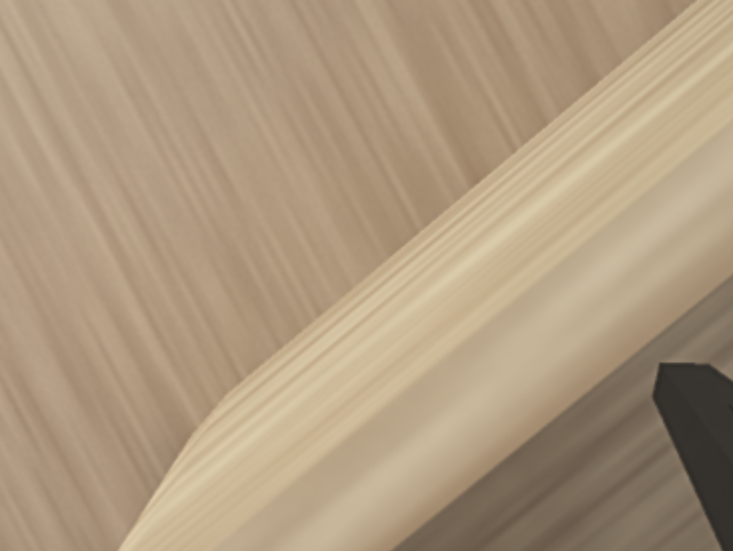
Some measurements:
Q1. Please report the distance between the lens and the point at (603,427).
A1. 11.9 cm.

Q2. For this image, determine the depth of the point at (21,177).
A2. 11.7 cm.

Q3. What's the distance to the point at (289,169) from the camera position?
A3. 11.9 cm.

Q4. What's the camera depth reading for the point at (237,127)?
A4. 11.8 cm.

